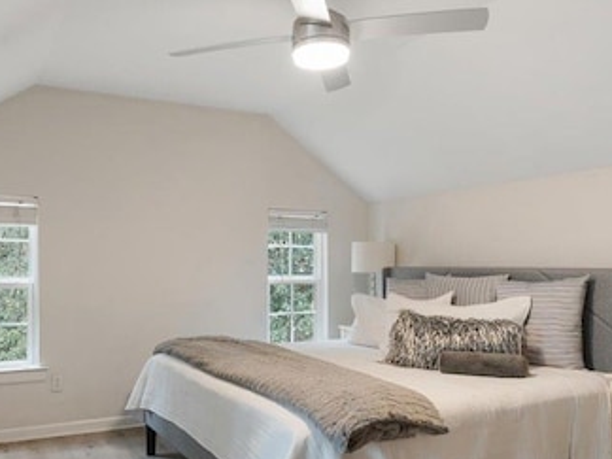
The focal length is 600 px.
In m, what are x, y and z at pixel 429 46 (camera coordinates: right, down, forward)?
(0.71, -1.05, 3.60)

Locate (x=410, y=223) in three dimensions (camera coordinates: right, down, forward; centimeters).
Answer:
(89, -4, 526)

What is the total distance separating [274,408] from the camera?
2488 mm

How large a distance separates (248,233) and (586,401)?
296cm

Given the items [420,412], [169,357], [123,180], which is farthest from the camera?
[123,180]

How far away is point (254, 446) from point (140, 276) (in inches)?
98.1

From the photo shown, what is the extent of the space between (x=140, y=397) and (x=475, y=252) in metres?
2.65

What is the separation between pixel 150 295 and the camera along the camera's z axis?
467 centimetres

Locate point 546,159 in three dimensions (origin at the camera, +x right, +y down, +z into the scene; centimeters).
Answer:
(153, -44, 396)

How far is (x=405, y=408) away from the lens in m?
2.31

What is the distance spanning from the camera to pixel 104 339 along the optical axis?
14.7 feet

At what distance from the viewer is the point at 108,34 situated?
137 inches

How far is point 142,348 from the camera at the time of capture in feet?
15.1

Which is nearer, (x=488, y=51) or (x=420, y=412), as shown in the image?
(x=420, y=412)

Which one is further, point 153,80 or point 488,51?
point 153,80

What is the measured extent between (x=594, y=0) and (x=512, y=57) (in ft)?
1.90

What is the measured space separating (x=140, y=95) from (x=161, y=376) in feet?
7.34

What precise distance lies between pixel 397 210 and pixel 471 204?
87 centimetres

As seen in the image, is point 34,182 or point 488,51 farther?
point 34,182

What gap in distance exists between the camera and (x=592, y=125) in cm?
353

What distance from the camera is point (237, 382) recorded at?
9.38 feet

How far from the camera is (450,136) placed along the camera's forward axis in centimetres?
430

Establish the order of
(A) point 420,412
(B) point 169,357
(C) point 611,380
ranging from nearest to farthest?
(A) point 420,412 < (C) point 611,380 < (B) point 169,357
